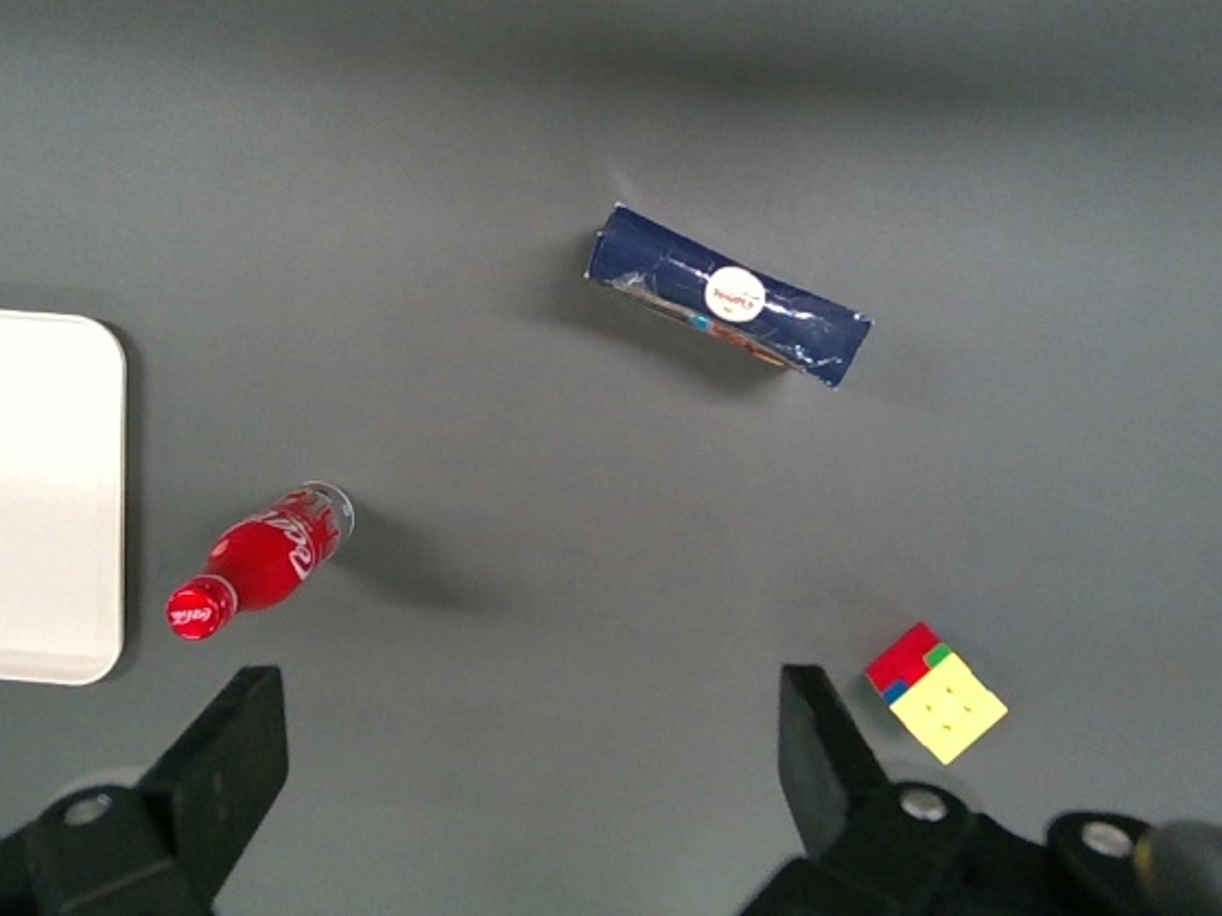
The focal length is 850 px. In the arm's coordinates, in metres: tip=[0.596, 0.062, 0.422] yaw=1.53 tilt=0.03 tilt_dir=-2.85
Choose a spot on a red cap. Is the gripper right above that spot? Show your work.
Red cap: at (204, 604)
Spot straight below the gripper: (572, 407)
Offset right in the picture ≈ -0.183 m
Offset up in the picture ≈ -0.076 m
Picture right, in the arm's axes = (cos(yaw), sin(yaw)) = (cos(1.53), sin(1.53)) = (0.041, 0.999)
Picture up, in the arm's axes = (-sin(yaw), cos(yaw)) = (-0.999, 0.041)
Move = offset right × picture right + offset up × picture up = -0.183 × (0.041, 0.999) + (-0.076) × (-0.999, 0.041) = (0.068, -0.186) m
New position = tip + move = (0.596, 0.062) + (0.068, -0.186) = (0.664, -0.124) m
Distance to move = √(0.068² + (-0.186)²) = 0.198 m
Lined up (within 0.02 m)? 0.198 ≥ 0.02, so no
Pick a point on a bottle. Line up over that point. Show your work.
Bottle: at (267, 554)
Spot straight below the gripper: (572, 407)
Offset right in the picture ≈ -0.172 m
Offset up in the picture ≈ -0.067 m
Picture right, in the arm's axes = (cos(yaw), sin(yaw)) = (cos(1.53), sin(1.53)) = (0.041, 0.999)
Picture up, in the arm's axes = (-sin(yaw), cos(yaw)) = (-0.999, 0.041)
Move = offset right × picture right + offset up × picture up = -0.172 × (0.041, 0.999) + (-0.067) × (-0.999, 0.041) = (0.060, -0.175) m
New position = tip + move = (0.596, 0.062) + (0.060, -0.175) = (0.656, -0.113) m
Distance to move = √(0.060² + (-0.175)²) = 0.185 m
Lined up before the move (within 0.02 m)? 0.185 ≥ 0.02, so no
